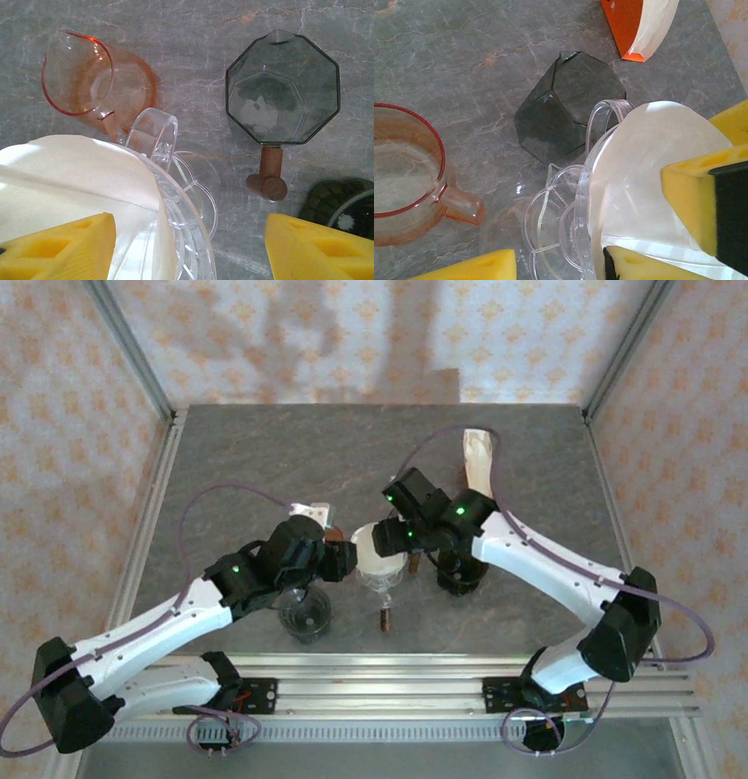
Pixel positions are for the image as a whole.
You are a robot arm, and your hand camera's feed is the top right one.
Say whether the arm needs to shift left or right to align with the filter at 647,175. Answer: right
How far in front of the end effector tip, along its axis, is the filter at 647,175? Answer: 5.5 cm
